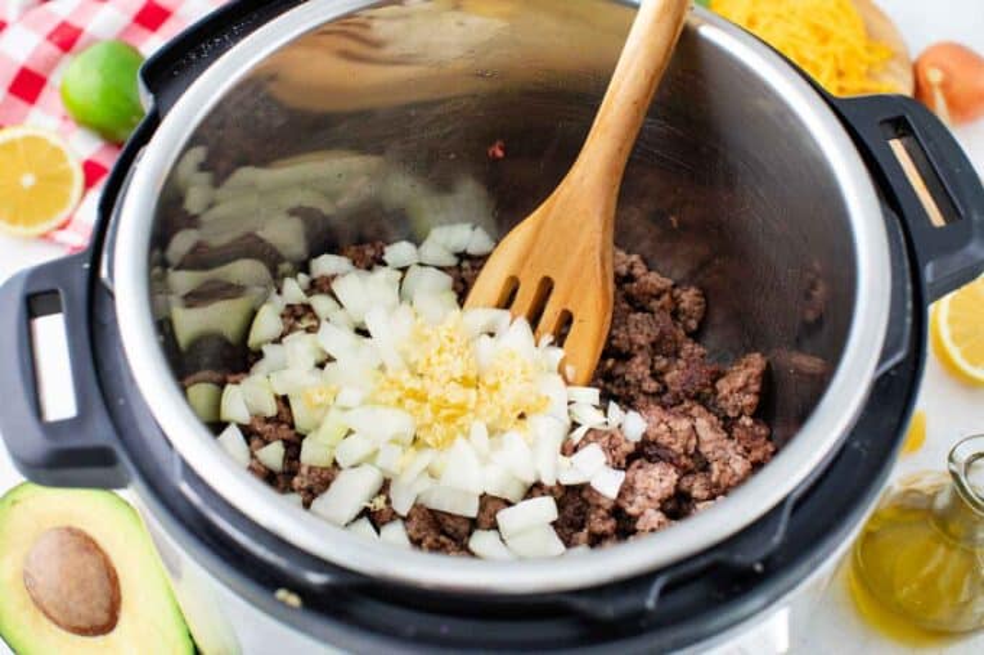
- I'm curious how wide the minced garlic is. In cm, please. Leave out the unit.
= 5.9
- I'm curious how wide the lime is. In cm, please. Leave out the unit.
= 4.2
- I'm curious how wide the diced white onion @ (348, 495) is. In cm, please. Leave out the unit.
= 1.4
- I'm curious how wide the avocado pit is. In cm, please. Leave out the unit.
= 3.1
